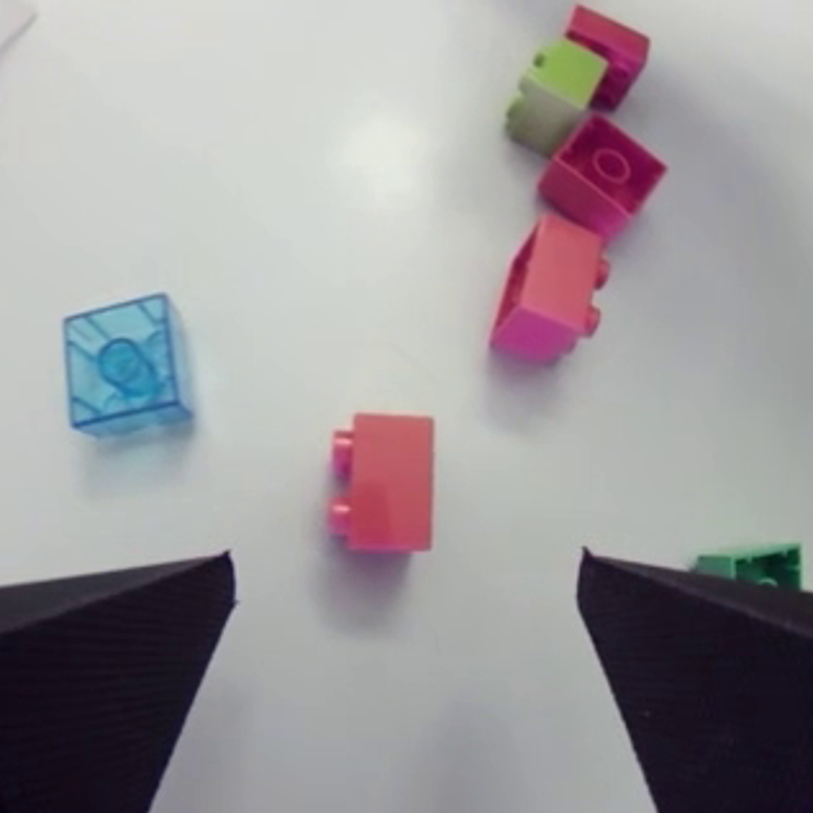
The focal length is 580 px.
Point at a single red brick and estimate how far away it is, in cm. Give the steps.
Location: (385, 483)
Opposite edges: (378, 553), (382, 414)
Span in pixels = sqrt((382 - 378)**2 + (553 - 414)**2) = 139 px
Actual span ~ 3.2 cm
Distance from the camera = focal length * actual span / span in pixels = 580 * 3.2 / 139 = 13.4 cm
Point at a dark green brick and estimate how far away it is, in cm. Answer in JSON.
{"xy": [752, 565], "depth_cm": 16.0}
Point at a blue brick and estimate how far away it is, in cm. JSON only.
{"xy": [129, 368], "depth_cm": 14.2}
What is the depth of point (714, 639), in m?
0.062
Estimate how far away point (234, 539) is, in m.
0.157
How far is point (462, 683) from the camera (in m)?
0.156
